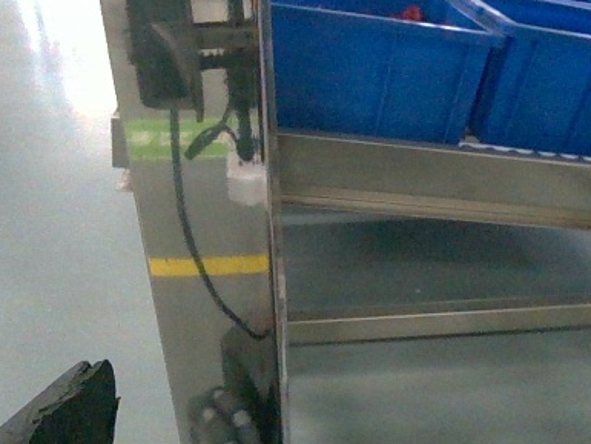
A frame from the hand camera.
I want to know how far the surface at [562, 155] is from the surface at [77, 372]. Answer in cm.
91.3 centimetres

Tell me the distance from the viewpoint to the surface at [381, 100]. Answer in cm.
84.7 centimetres

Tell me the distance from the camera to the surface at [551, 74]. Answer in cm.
84.7 centimetres

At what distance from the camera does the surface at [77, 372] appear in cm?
9.5 centimetres

